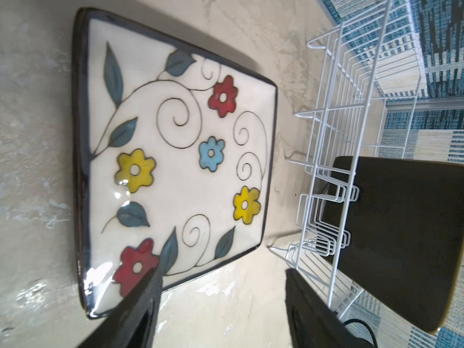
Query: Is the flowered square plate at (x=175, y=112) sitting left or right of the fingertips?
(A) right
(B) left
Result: B
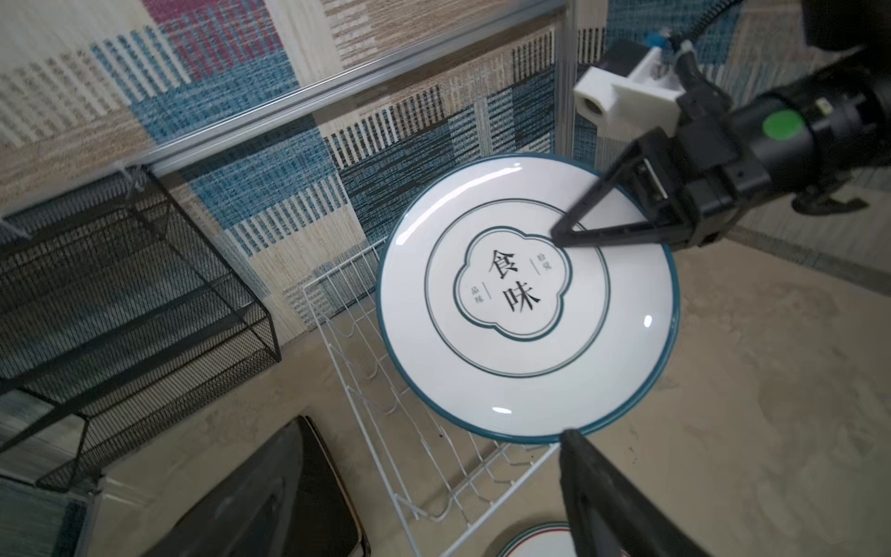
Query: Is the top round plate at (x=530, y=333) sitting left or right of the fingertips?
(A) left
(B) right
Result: B
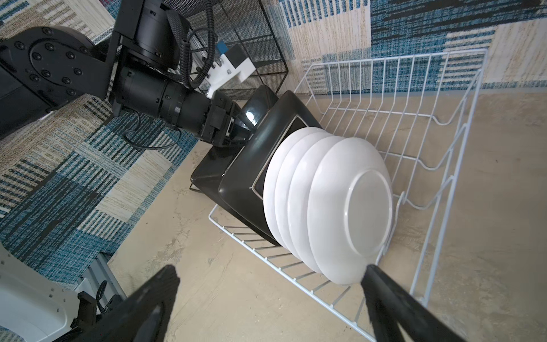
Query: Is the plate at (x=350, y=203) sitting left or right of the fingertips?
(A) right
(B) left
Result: A
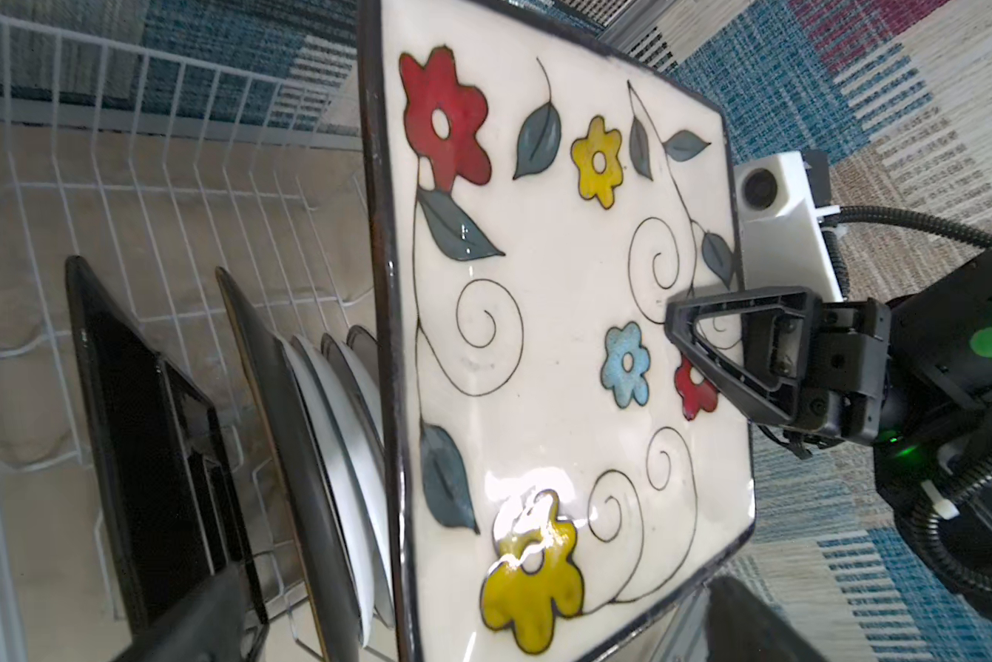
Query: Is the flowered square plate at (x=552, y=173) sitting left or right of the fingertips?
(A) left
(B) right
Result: B
